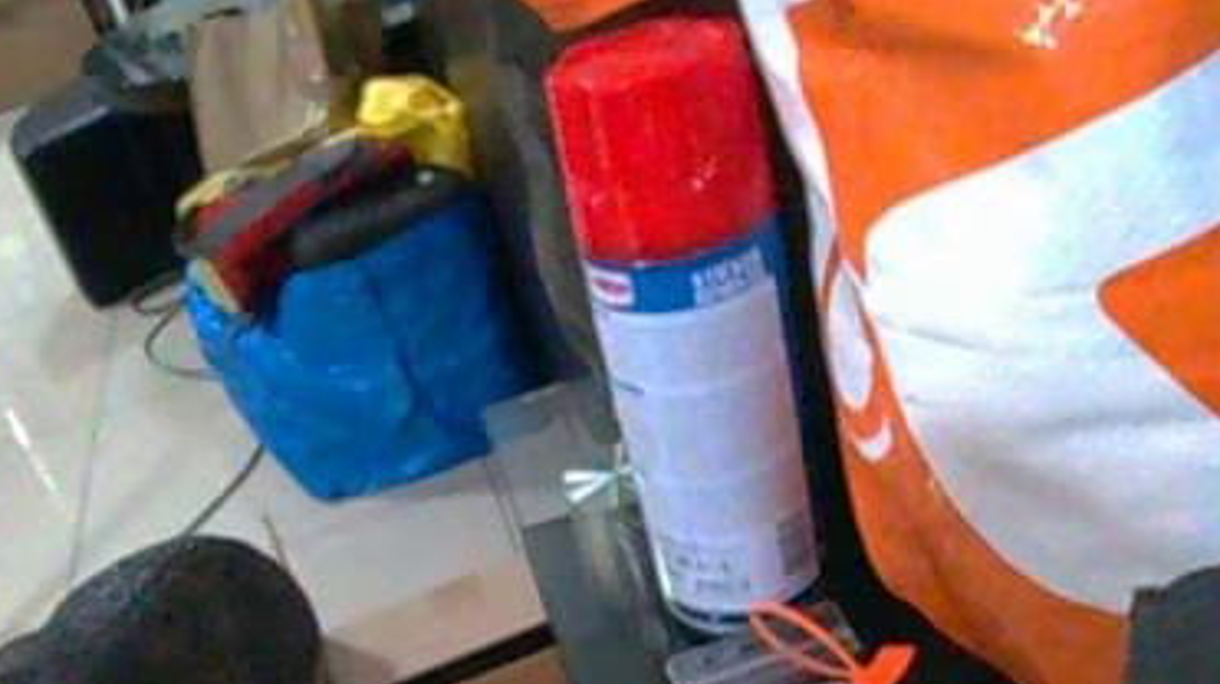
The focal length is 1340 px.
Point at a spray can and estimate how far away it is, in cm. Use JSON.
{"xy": [662, 129], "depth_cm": 35.1}
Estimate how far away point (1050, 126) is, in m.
0.26
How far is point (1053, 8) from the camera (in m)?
0.25
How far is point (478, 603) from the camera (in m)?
1.04
